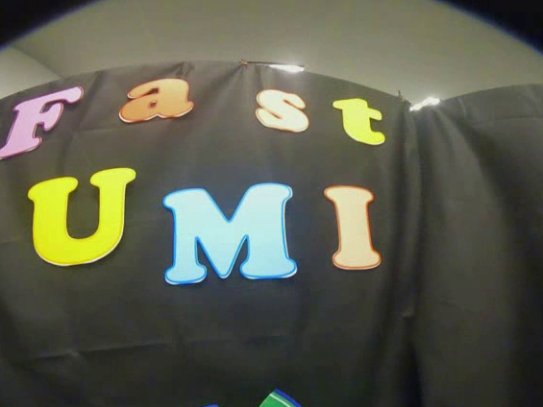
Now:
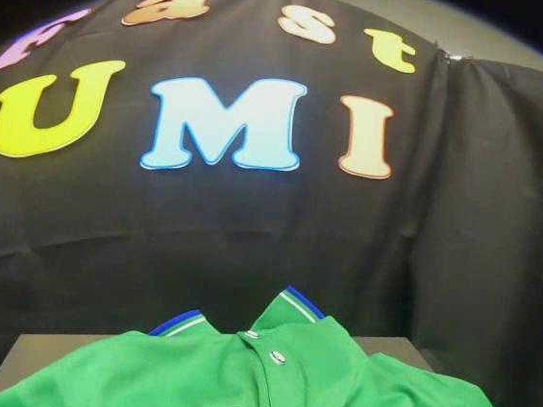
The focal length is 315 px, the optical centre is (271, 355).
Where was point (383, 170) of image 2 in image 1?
[373, 259]
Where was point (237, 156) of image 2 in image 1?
[244, 268]
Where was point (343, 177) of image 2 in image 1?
[338, 273]
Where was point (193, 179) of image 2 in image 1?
[211, 292]
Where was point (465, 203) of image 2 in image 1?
[450, 274]
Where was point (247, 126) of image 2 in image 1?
[248, 237]
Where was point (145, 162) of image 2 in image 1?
[169, 278]
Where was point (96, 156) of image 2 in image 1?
[127, 270]
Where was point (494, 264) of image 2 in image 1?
[486, 326]
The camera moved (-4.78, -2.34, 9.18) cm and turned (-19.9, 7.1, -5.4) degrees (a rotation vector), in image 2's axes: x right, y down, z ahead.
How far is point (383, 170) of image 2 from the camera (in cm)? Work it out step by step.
Match in image 1: (373, 259)
Lens distortion: too large to triangulate
Estimated depth ≈ 63.6 cm
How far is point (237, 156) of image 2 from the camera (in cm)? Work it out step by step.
Match in image 1: (244, 268)
Lens distortion: too large to triangulate
Estimated depth ≈ 55.6 cm
